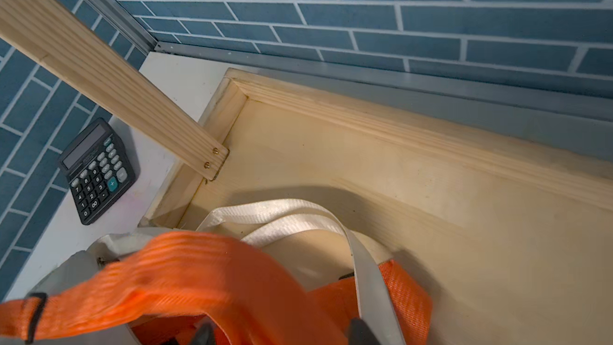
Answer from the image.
(1) Robot self-check: advance 100 millimeters in gripper direction; still short of the strap at x=274, y=212?
Options: Yes | No
Solution: Yes
